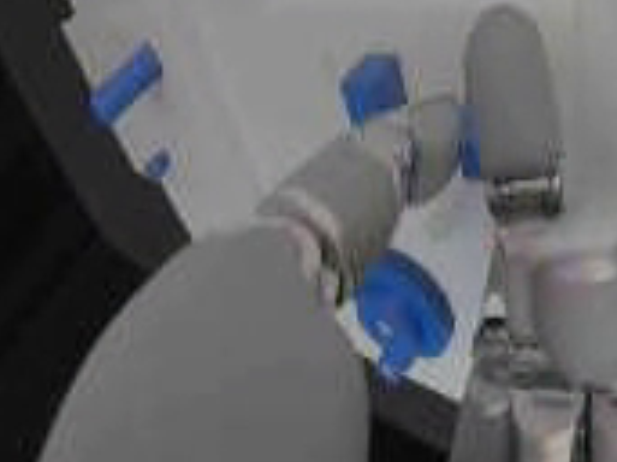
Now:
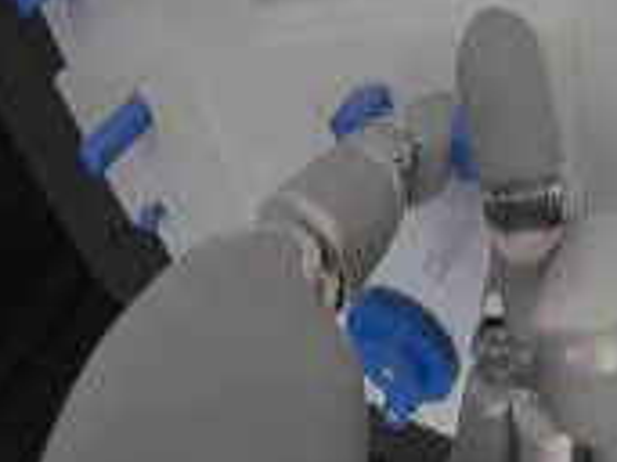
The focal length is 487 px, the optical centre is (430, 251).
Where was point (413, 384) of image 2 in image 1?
[411, 341]
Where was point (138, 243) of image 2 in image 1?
[142, 193]
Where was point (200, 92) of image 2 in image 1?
[212, 49]
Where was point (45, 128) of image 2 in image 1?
[52, 78]
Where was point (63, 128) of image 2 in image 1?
[70, 79]
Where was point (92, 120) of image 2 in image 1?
[100, 72]
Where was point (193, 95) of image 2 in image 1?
[204, 52]
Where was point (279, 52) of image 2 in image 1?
[293, 15]
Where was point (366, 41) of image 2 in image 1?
[379, 10]
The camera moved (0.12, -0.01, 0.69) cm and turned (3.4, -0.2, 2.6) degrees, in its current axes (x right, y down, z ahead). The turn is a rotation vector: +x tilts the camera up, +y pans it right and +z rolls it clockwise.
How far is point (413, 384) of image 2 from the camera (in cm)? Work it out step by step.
Match in image 1: (411, 341)
Lens distortion: too large to triangulate
Depth by eye ≈ 23.0 cm
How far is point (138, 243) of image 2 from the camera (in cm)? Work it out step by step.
Match in image 1: (142, 193)
Lens distortion: too large to triangulate
Depth by eye ≈ 43.9 cm
